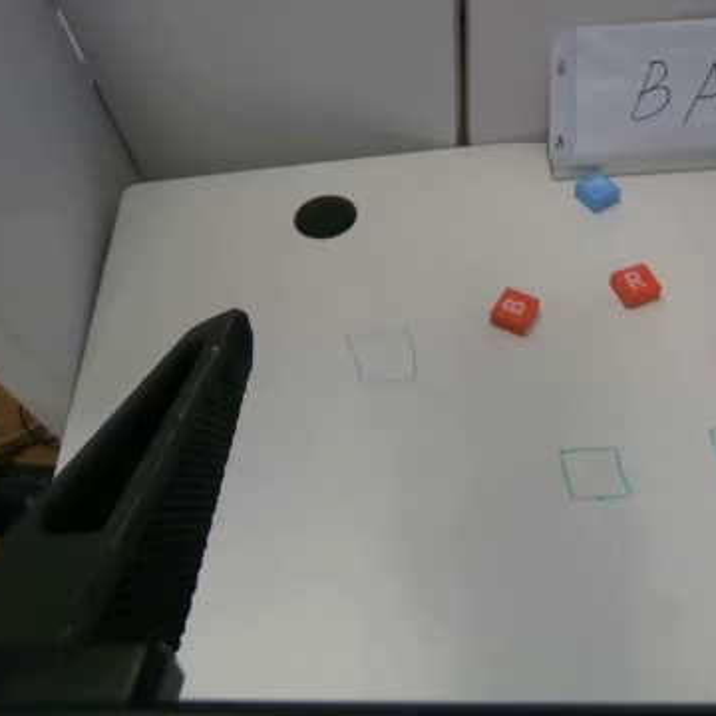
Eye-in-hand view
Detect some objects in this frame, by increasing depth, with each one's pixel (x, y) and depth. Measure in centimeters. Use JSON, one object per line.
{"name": "red cube", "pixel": [514, 311], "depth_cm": 50.8}
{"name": "red cube", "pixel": [635, 285], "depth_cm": 52.0}
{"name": "blue cube", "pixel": [597, 191], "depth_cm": 58.5}

